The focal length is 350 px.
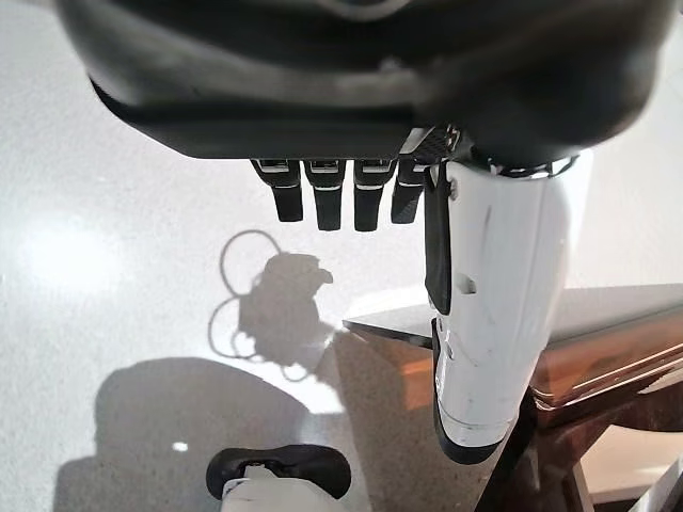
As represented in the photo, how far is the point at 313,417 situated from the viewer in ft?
1.65

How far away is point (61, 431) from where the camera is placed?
1.404 ft

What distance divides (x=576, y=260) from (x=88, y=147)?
89.4 cm

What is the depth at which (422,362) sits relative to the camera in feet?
1.85

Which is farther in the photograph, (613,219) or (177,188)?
(613,219)

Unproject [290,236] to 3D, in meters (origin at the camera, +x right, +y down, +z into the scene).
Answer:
(-0.100, -0.026, 0.573)

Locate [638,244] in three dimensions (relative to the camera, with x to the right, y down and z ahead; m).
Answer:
(0.622, -0.016, 0.746)

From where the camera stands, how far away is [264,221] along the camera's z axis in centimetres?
56.9

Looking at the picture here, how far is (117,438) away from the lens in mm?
439

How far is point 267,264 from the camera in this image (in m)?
0.55

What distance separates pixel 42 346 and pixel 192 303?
18.6cm

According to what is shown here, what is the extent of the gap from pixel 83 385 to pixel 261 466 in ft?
0.83

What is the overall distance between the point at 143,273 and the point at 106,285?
4.8cm

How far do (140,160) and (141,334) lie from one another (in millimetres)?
270

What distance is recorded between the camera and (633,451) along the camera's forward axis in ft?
1.87

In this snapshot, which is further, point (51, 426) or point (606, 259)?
point (606, 259)

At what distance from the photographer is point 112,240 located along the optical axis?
505mm

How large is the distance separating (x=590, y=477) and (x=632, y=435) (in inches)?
3.97

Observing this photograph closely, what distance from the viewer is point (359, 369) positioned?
1.764 feet

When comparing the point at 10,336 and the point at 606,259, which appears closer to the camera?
the point at 10,336

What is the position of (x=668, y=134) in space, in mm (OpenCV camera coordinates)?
(807, -299, 872)
